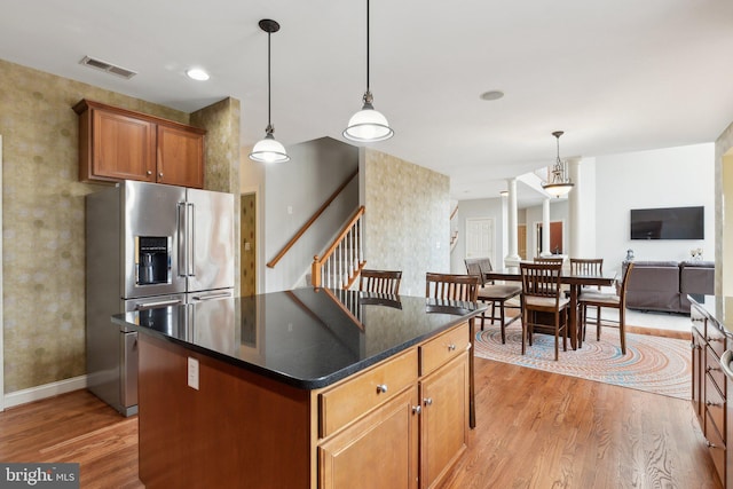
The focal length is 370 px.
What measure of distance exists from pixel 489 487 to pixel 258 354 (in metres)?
1.44

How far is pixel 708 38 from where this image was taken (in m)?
2.44

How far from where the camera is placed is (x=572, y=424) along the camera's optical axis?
2459 mm

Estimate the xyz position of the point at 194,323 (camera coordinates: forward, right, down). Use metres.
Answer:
(1.62, -0.76, 0.35)

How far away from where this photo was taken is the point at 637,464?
202cm

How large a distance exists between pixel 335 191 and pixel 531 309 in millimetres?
3782

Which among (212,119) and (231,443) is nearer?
(231,443)

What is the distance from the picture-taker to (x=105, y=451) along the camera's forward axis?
7.07 feet

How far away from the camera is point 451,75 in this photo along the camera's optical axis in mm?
2967

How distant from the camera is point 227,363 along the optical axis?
1.24 m

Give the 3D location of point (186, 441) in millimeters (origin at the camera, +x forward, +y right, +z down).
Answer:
(1440, -707, 773)

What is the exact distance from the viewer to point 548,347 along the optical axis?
417cm

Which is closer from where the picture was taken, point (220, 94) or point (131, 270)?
point (131, 270)

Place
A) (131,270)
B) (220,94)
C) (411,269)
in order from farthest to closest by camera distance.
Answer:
(411,269) → (220,94) → (131,270)

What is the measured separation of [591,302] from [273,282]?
4.00m

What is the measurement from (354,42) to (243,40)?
0.74m

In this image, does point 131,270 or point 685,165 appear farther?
point 685,165

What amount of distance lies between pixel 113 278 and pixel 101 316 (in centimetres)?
40

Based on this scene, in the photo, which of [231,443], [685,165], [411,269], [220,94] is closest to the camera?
[231,443]

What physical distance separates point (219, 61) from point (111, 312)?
204cm

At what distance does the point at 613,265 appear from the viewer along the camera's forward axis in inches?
370

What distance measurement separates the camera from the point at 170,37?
2.41 meters

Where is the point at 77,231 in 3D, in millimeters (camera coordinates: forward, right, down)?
(3055, -2405, -105)
